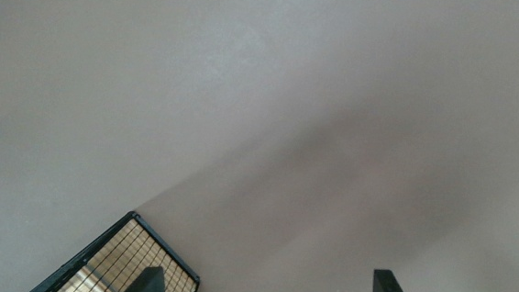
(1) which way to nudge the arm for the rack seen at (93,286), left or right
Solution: left
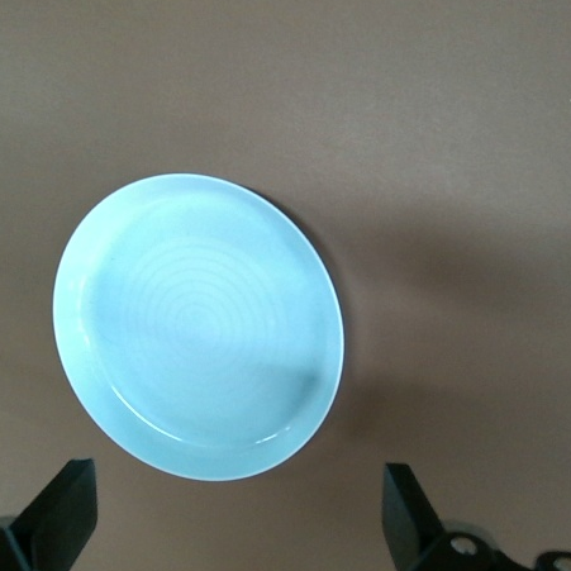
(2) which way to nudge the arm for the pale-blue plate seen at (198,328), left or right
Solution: left
